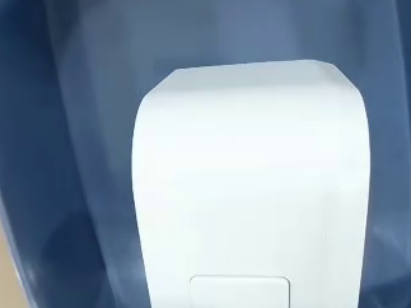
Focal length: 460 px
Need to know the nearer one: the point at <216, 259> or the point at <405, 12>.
the point at <216, 259>
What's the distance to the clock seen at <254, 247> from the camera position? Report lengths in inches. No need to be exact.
around 3 inches
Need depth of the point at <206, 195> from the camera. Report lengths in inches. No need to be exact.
around 3 inches
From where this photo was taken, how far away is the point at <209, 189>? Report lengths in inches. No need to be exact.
around 3 inches
